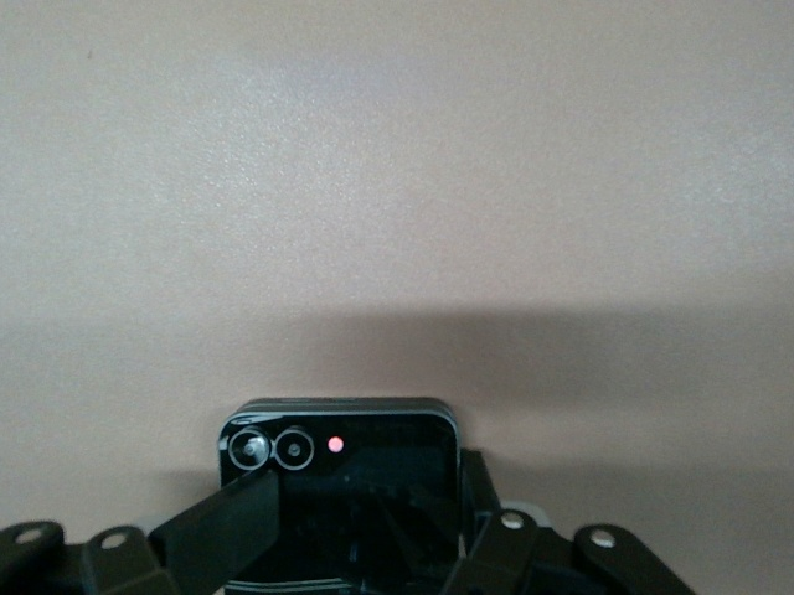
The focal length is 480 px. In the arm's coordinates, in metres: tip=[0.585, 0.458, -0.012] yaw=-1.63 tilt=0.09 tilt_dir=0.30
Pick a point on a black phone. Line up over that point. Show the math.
Black phone: pixel (339, 477)
Where the gripper would land: (368, 473)
Offset right in the image: about -0.006 m
Offset up in the image: about 0.008 m
Image right, in the arm's axes = (cos(yaw), sin(yaw)) = (cos(-1.63), sin(-1.63)) = (-0.059, -0.998)
Image up, in the arm's axes = (-sin(yaw), cos(yaw)) = (0.998, -0.059)
Move = offset right * image right + offset up * image up = -0.006 * (-0.059, -0.998) + 0.008 * (0.998, -0.059) = (0.008, 0.006) m
Target = tip + move = (0.585, 0.458) + (0.008, 0.006) = (0.593, 0.464) m
Distance to move = sqrt(0.008^2 + 0.006^2) = 0.010 m
Lined up to begin with (within 0.02 m)? 0.010 < 0.02, so yes
